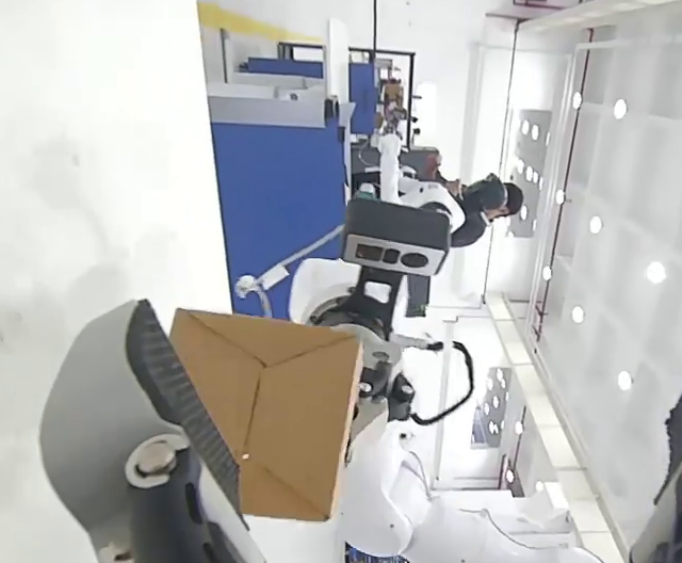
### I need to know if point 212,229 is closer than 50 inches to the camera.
Yes

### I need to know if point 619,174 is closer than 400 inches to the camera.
Yes

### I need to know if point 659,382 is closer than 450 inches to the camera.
Yes

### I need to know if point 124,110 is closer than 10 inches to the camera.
No

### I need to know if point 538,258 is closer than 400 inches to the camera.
Yes

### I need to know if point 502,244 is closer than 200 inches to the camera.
No

